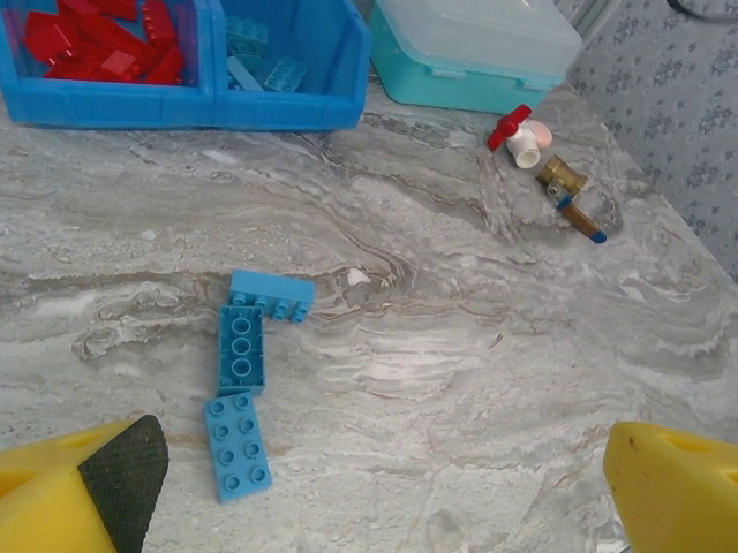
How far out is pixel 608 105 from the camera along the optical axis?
2.800ft

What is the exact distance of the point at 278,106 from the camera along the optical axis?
0.434 meters

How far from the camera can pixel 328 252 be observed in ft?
1.389

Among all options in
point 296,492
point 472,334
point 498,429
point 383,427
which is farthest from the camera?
point 472,334

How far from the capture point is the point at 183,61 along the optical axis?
437 millimetres

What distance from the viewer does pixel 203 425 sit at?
0.307 m

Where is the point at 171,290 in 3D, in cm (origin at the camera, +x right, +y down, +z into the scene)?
(-15.8, 1.0, 35.0)

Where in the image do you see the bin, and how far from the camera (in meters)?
[174,110], 0.395 meters

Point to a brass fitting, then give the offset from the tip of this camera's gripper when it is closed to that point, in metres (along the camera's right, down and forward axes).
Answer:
(562, 175), offset (0.243, -0.168, 0.494)

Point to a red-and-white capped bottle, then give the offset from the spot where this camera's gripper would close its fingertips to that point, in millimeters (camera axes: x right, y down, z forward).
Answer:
(519, 131), offset (190, -227, 503)

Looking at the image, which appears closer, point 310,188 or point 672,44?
point 310,188

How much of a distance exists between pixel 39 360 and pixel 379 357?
0.242 meters

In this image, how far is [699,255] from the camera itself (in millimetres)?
659

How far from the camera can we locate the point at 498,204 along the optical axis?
0.553 metres

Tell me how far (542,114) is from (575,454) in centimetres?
53.7

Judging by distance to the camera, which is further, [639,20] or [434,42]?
[639,20]

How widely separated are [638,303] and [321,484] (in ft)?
1.452

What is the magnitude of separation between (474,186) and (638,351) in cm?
26.6

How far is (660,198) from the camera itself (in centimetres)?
71.0

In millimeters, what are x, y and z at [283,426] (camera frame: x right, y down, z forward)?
(-66, 108, 325)
